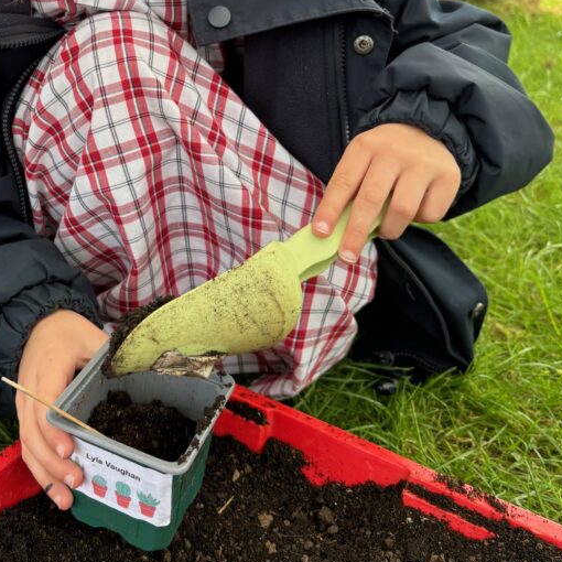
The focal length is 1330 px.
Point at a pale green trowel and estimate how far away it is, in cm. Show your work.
Location: (231, 310)
Edge pixels: (115, 375), (378, 222)
Size in pixels = √((378 - 115)² + (375 - 222)²) = 304 px
True size ≈ 18.2 cm
Distance = focal length · true size / size in pixels = 1330 · 18.2 / 304 = 79.6 cm
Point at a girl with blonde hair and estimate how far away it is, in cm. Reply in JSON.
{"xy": [151, 18], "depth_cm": 99.0}
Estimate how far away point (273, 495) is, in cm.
90.0
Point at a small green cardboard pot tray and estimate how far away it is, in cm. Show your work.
Location: (130, 471)
Edge pixels: (126, 541), (153, 371)
Size in pixels = √((153 - 126)² + (541 - 371)²) = 172 px
True size ≈ 10.6 cm
Distance = focal length · true size / size in pixels = 1330 · 10.6 / 172 = 82.0 cm
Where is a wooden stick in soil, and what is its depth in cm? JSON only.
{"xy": [50, 406], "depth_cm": 80.8}
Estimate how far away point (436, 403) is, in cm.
105.7
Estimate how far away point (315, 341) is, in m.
0.98
